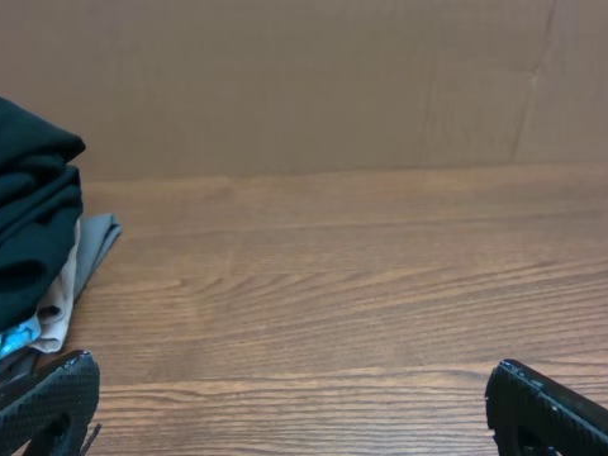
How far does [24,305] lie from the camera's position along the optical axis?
269 mm

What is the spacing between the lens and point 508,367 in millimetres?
88

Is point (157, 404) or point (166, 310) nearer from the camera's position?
point (157, 404)

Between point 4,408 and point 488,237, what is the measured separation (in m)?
0.468

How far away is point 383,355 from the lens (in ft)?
1.035

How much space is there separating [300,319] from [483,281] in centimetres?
18.0

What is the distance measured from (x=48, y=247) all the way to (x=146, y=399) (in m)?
0.130

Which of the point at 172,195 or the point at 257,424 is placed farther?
the point at 172,195

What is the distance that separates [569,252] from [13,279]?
50.0 cm

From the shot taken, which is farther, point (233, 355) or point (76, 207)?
point (76, 207)

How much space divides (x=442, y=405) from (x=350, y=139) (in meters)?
0.409

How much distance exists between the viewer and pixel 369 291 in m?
0.380

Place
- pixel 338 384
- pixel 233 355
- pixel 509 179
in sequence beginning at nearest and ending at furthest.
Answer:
pixel 338 384
pixel 233 355
pixel 509 179

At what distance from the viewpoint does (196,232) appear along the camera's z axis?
0.477 m

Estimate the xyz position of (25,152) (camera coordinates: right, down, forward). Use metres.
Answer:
(-0.228, -0.062, 0.331)

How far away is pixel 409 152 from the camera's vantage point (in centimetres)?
61.8

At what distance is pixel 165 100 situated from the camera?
548 millimetres

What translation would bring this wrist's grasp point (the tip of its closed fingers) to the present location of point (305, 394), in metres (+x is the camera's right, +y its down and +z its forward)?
(0.004, 0.082, 0.190)

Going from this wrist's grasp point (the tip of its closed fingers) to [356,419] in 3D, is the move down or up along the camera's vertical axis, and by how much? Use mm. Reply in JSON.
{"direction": "down", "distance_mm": 91}

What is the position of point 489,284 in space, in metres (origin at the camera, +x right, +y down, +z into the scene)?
(0.174, 0.053, 0.387)

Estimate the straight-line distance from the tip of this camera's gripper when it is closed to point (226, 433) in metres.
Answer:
0.198

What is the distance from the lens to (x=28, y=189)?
325 millimetres

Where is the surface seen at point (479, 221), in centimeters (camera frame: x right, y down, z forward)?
(20.7, -0.8, 48.9)

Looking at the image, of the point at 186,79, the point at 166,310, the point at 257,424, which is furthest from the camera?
the point at 186,79

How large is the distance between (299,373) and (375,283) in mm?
126

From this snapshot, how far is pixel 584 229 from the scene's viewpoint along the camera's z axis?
46.9 centimetres

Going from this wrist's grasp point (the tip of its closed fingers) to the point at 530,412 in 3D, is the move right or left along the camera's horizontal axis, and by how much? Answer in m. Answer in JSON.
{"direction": "right", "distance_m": 0.046}
